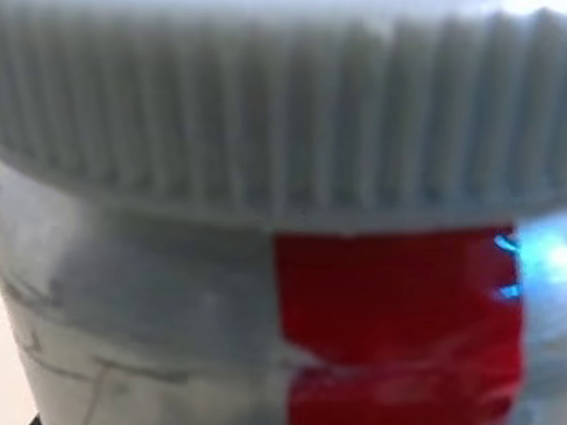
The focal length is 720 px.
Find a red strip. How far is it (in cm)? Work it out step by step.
Location: (411, 318)
Opposite edges: (288, 423), (505, 416)
Apparent size = √((505 − 288)² + (423 − 416)²) = 217 px
Real size ≈ 1.7 cm
Depth = focal length × real size ÷ apparent size = 720 × 1.7 ÷ 217 = 5.6 cm
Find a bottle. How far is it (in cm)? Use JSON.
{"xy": [345, 145], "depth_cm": 4.8}
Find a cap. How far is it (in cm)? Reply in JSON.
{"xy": [146, 99], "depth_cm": 4.8}
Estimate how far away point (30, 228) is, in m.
0.060
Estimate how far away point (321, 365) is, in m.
0.054
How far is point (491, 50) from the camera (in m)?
0.044
